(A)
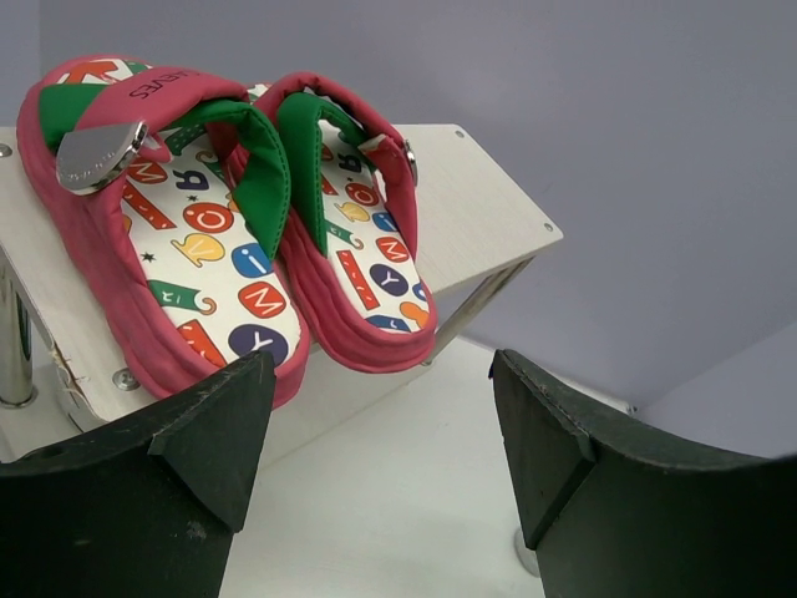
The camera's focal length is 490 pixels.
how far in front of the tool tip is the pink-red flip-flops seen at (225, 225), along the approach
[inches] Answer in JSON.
{"value_in": 4.4}
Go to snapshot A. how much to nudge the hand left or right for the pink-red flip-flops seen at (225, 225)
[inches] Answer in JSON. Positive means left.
{"left_in": 3.4}
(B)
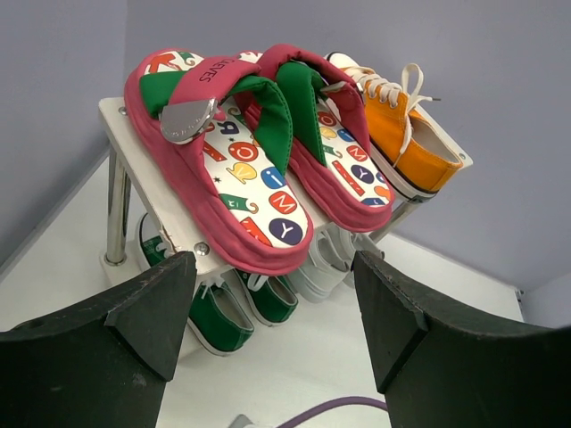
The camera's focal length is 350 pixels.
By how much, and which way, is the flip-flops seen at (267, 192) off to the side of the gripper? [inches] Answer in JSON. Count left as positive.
{"left_in": 0.4}
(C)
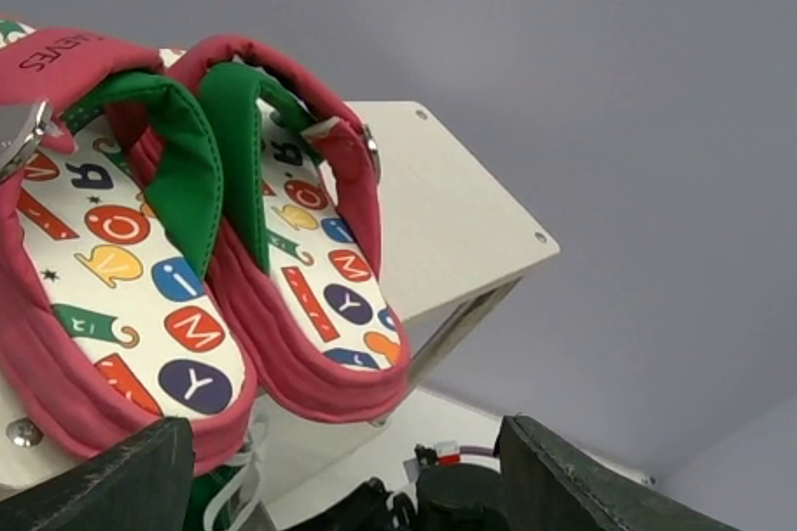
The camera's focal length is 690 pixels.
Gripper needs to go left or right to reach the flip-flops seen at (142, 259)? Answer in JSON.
{"value": "left"}
